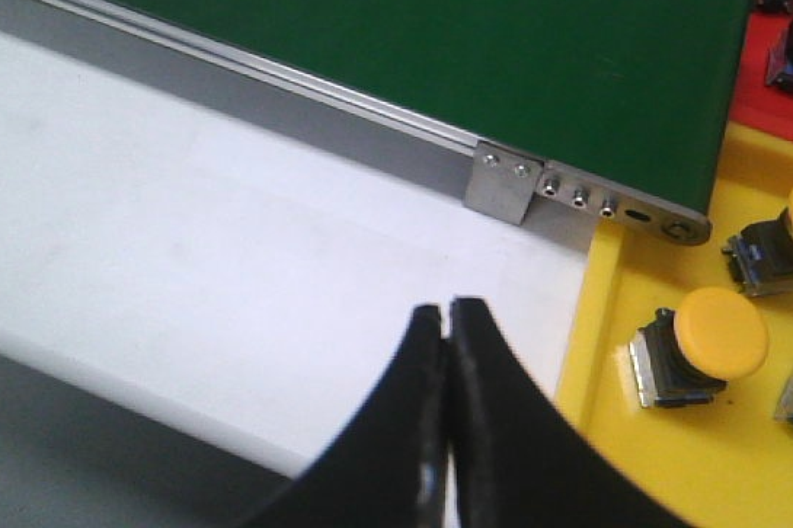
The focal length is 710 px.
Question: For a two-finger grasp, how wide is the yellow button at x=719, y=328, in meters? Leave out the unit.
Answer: 0.037

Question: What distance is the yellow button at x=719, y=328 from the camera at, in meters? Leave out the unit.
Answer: 0.293

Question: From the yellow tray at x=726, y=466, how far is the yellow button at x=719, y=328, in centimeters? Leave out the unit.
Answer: 9.0

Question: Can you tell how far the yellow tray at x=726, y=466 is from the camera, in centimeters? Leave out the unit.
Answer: 33.9

